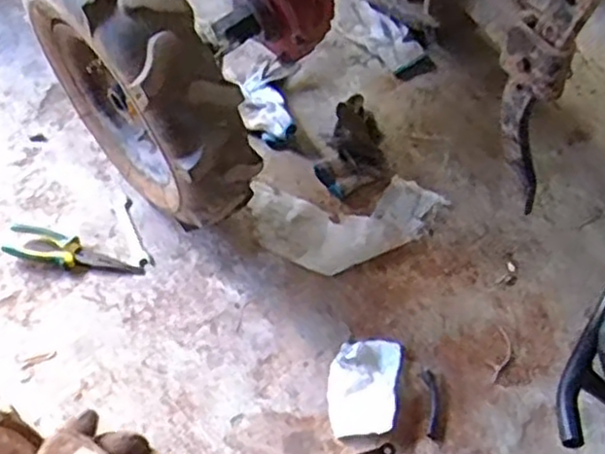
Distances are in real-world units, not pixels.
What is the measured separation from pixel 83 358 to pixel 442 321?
0.555m

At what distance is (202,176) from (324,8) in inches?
14.68

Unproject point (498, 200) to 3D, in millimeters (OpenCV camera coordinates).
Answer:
(356, -48, 1302)

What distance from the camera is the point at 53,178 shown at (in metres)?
1.283

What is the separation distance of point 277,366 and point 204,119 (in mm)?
418

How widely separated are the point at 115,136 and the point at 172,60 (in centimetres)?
38.2

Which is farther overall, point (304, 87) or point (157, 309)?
point (304, 87)

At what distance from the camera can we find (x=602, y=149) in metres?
1.459

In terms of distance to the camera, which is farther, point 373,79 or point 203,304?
point 373,79

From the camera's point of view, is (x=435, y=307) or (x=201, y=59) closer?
(x=201, y=59)

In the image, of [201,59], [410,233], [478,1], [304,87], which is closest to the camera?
[478,1]

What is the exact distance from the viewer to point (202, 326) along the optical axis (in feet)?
3.725

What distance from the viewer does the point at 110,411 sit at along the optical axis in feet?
3.395

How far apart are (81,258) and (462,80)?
2.699 ft

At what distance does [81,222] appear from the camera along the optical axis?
1.232 meters

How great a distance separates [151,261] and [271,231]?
20.7 cm

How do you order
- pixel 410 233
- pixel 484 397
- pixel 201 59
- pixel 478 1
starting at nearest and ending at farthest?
pixel 478 1, pixel 201 59, pixel 484 397, pixel 410 233

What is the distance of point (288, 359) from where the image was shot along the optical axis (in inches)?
43.58

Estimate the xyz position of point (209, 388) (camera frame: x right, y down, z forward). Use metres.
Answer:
(-0.137, 0.238, 1.073)

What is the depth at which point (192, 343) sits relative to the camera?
3.664 feet

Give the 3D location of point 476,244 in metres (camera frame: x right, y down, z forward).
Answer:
(0.312, 0.031, 1.290)

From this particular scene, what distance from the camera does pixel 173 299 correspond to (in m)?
1.164

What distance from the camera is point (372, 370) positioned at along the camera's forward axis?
41.97 inches
